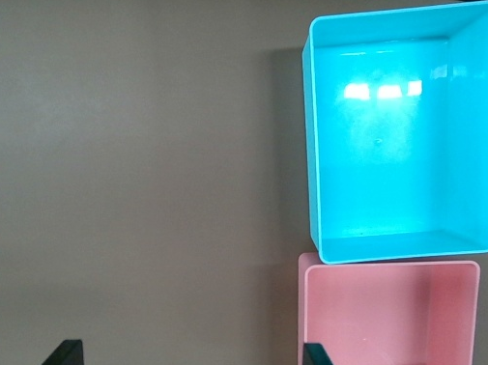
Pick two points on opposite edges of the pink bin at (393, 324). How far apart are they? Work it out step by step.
Actual size ≈ 24.6 cm
Edges: (299, 341), (473, 343)
Apparent size = sqrt((473 - 299)^2 + (343 - 341)^2) = 174 px
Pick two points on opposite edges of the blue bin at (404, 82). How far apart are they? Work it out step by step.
Actual size ≈ 32.0 cm
Edges: (402, 10), (414, 255)
Apparent size = sqrt((414 - 402)^2 + (255 - 10)^2) = 245 px
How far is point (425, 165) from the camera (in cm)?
58.5
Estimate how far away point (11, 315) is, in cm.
63.9
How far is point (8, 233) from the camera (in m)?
0.615
